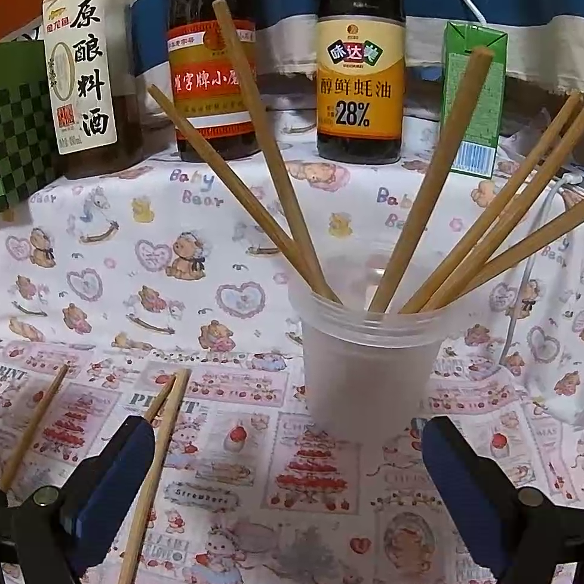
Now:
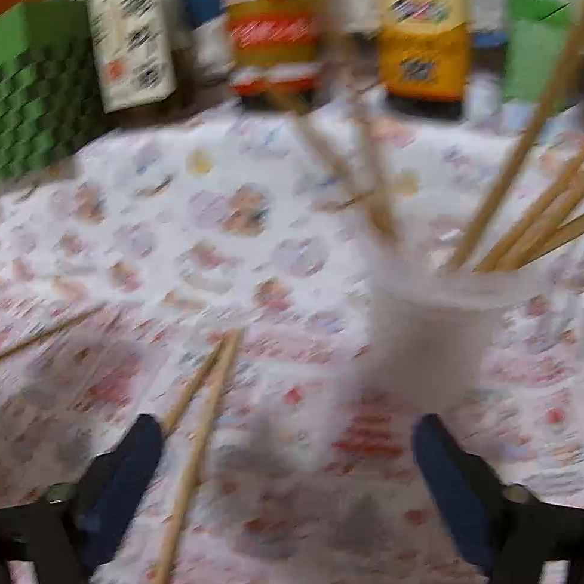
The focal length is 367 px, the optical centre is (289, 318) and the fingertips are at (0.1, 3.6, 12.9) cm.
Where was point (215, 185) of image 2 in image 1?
[159, 231]
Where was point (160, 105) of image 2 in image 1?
[108, 150]
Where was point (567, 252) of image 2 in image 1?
[504, 281]
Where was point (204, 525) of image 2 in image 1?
[157, 558]
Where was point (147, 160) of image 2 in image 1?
[96, 206]
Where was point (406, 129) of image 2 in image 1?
[340, 172]
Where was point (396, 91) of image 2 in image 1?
[333, 133]
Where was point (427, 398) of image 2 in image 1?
[366, 432]
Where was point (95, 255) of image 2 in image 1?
[47, 298]
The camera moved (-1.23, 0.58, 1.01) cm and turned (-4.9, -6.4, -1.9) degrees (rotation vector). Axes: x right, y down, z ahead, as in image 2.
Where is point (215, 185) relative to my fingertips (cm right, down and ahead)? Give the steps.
Same point in image 1: (159, 231)
Lens distortion: too large to triangulate
Depth by eye ≈ 23.1 cm
Right of the camera ≈ -4.9 cm
Down from the camera ≈ -8.9 cm
Offset = (right, down, depth) - fingertips = (-4.9, -8.9, 23.1) - (0.1, 3.6, 12.9) = (-5.0, -12.5, 10.2) cm
Between the fingers? no
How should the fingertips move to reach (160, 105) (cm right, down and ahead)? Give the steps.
Same point in image 1: (108, 150)
Lens distortion: too large to triangulate
Depth by eye ≈ 22.5 cm
Right of the camera ≈ -9.4 cm
Down from the camera ≈ -15.7 cm
Offset = (right, down, depth) - fingertips = (-9.4, -15.7, 22.5) - (0.1, 3.6, 12.9) = (-9.5, -19.3, 9.6) cm
Between the fingers? no
